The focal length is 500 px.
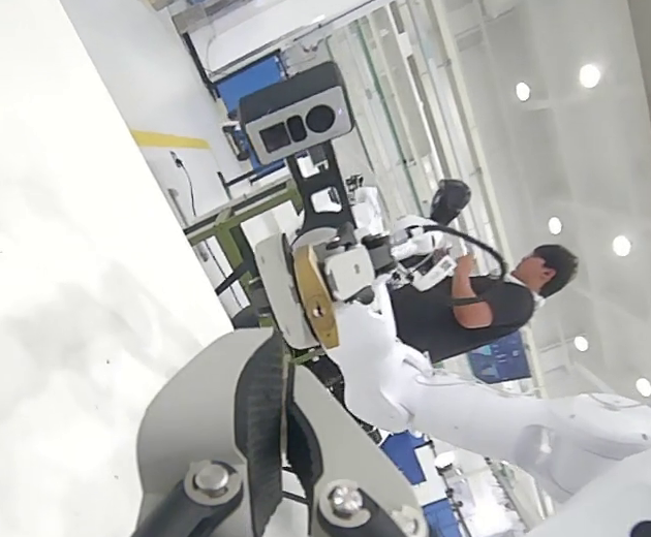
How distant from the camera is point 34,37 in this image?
0.55m

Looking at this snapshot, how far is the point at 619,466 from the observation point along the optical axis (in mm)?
424

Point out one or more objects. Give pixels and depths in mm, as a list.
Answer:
- lock (316, 306): 236 mm

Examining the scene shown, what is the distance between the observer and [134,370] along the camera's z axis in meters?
0.44

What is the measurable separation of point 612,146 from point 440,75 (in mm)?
2038

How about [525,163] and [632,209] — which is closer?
[632,209]

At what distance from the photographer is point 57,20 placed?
2.116 ft

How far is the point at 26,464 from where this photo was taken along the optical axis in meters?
0.26

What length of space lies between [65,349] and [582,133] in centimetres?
525.3

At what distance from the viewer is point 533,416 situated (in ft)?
1.85

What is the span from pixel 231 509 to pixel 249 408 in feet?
0.09

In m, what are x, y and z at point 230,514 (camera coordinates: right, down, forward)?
(-0.016, 0.041, 0.077)

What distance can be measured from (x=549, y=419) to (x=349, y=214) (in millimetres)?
377

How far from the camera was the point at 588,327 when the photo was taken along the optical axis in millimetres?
5438

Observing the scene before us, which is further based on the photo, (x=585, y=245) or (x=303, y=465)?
(x=585, y=245)

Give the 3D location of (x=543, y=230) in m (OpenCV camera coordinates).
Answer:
(2.361, -0.397, 5.675)

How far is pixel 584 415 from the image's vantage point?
0.54m

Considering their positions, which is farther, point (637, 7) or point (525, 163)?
point (525, 163)
